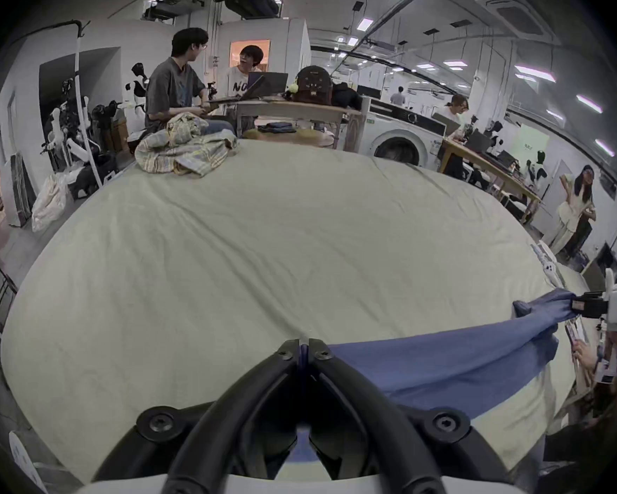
[request] Please compute the straight-line distance between pixel (247, 379) and pixel (302, 332). Report lengths in cm.
[reply] 16.1 centimeters
[request] From where this photo was taken, how far away is pixel (207, 190) in cm?
[reply] 41.8 centimeters
[request] what is distance of pixel (302, 332) to the camera
Report lengths in cm.
[reply] 22.1 centimeters
[request] Pixel (167, 121) or pixel (346, 305), farther from camera?
[reply] pixel (167, 121)
